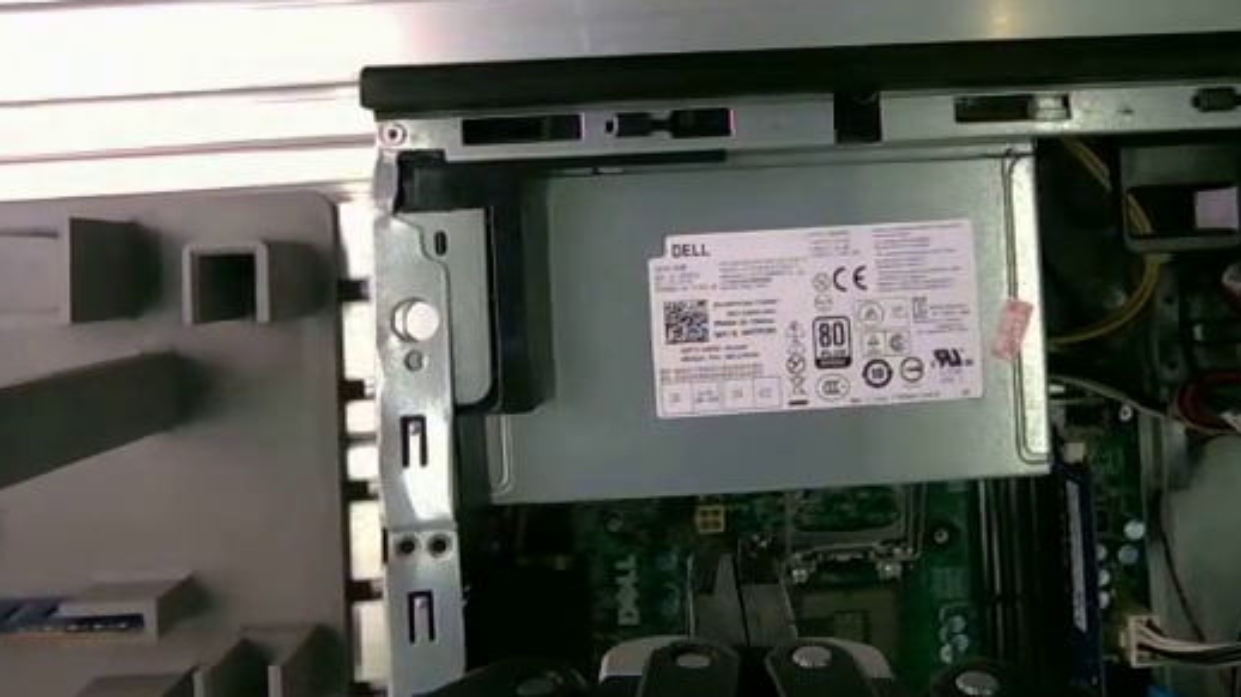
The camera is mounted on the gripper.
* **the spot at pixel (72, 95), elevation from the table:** 0.0cm
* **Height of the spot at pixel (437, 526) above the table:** 16.8cm
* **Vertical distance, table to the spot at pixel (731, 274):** 15.5cm
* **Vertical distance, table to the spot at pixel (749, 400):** 15.4cm
